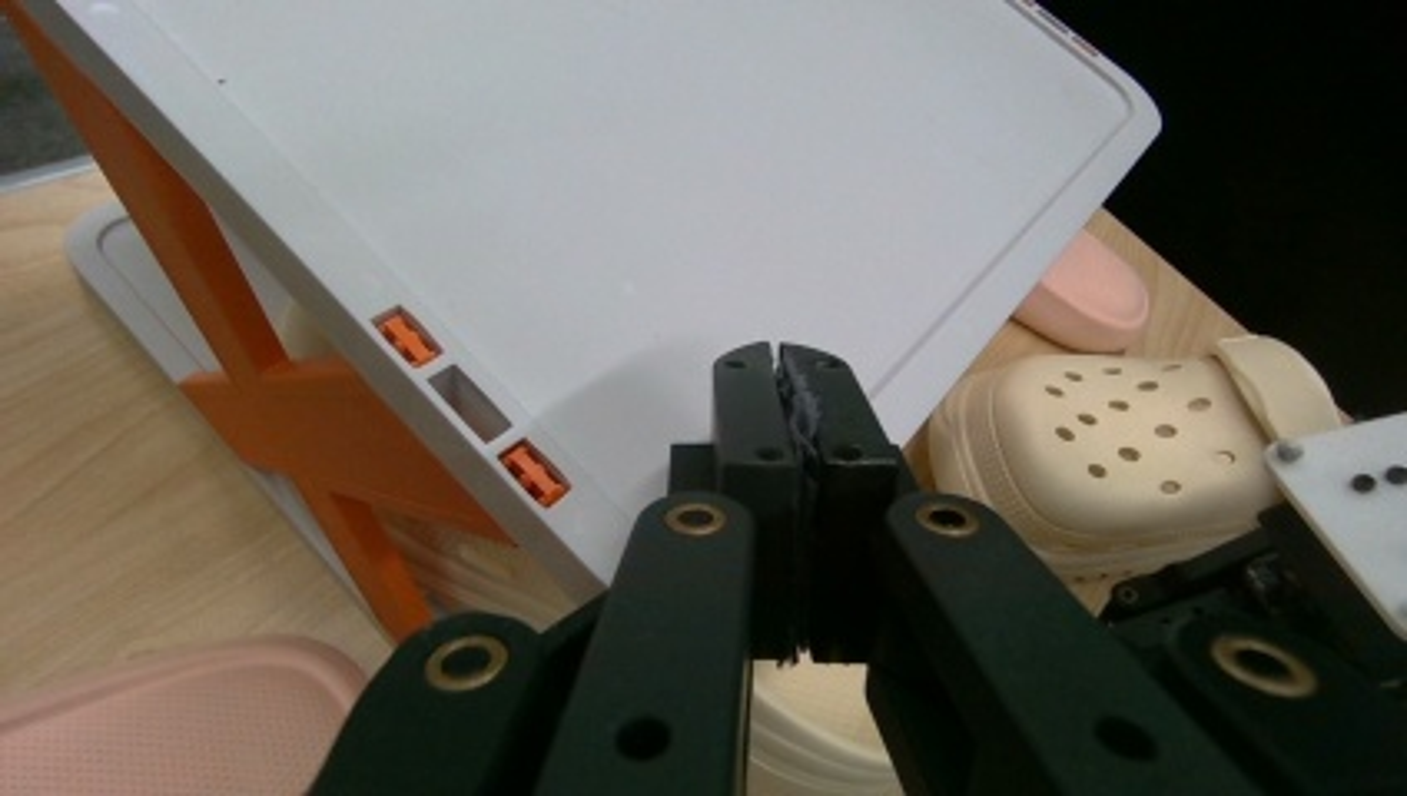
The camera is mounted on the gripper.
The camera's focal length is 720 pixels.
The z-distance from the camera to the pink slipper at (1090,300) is 41.3 centimetres.
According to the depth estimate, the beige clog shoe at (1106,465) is 29.3 centimetres from the camera.
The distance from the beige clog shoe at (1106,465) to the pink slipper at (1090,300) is 15.8 centimetres.
